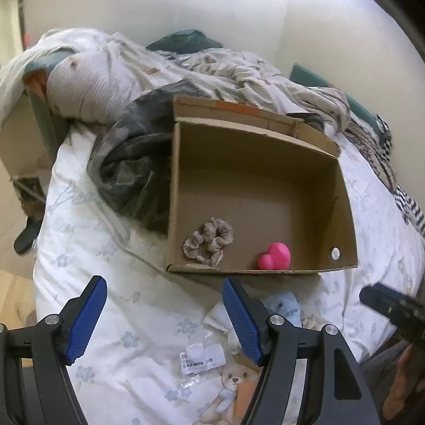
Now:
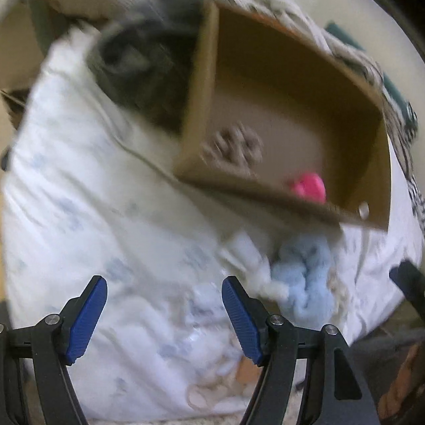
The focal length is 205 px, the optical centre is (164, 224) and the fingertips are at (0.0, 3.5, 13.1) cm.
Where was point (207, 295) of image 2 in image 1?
[197, 351]
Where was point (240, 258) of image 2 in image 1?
[221, 322]
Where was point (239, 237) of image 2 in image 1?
[219, 307]
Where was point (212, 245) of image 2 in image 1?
[198, 316]
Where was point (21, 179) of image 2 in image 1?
[49, 274]
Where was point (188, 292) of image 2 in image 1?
[182, 351]
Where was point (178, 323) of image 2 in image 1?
[178, 374]
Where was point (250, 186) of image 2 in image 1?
[223, 270]
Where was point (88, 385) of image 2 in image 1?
out of view
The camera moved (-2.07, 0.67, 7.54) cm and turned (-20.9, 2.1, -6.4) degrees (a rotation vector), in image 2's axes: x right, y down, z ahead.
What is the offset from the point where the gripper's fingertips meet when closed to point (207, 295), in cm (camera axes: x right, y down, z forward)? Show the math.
In image 1: (197, 351)
Lens distortion: noticeable, but triangulation still works here
Without the rotation = (197, 351) rotated by (20.9, -2.1, 6.4) degrees = (177, 265)
Disparity in x = 177 - 207 = -30 px
Pixels from centre = 177 - 164 = 13 px
Depth = (focal length * move right - pixels from centre * move ahead) / disparity = (205 * (-2.07) - 13 * 7.54) / (-30) = (-424.35 - 98.02) / (-30) = -522.37 / (-30) = 17.4 cm
Right of the camera: about 3.9 cm
Down from the camera: about 6.4 cm
From the fingertips = (right, down, depth) - fingertips = (3.9, 6.4, 17.4) - (0.0, 3.5, 13.1) = (3.9, 2.9, 4.3) cm
Between the fingers? no
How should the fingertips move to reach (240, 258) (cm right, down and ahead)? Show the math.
In image 1: (221, 322)
Lens distortion: noticeable, but triangulation still works here
Without the rotation = (221, 322) rotated by (20.9, -2.1, 6.4) degrees = (202, 245)
Disparity in x = 202 - 240 = -38 px
Pixels from centre = 202 - 164 = 38 px
Depth = (focal length * move right - pixels from centre * move ahead) / disparity = (205 * (-2.07) - 38 * 7.54) / (-38) = (-424.35 - 286.52) / (-38) = -710.87 / (-38) = 18.7 cm
Right of the camera: about 7.3 cm
Down from the camera: about 3.3 cm
From the fingertips = (right, down, depth) - fingertips = (7.3, 3.3, 18.7) - (0.0, 3.5, 13.1) = (7.3, -0.2, 5.6) cm
Between the fingers? no
